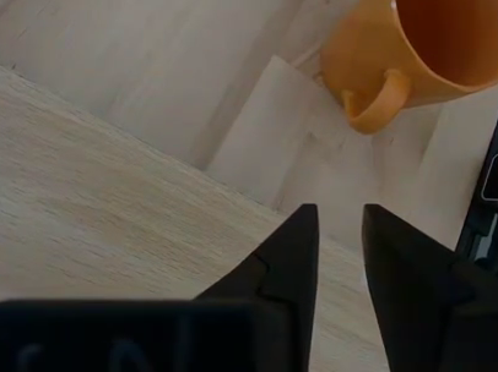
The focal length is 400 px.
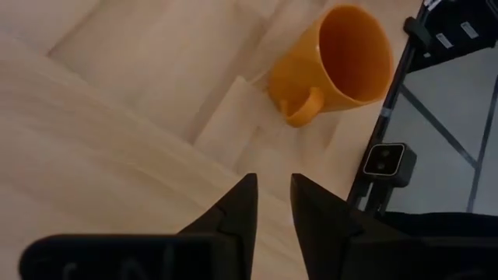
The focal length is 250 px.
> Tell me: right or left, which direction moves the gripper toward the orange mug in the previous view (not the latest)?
Right
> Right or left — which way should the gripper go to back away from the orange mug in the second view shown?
Left
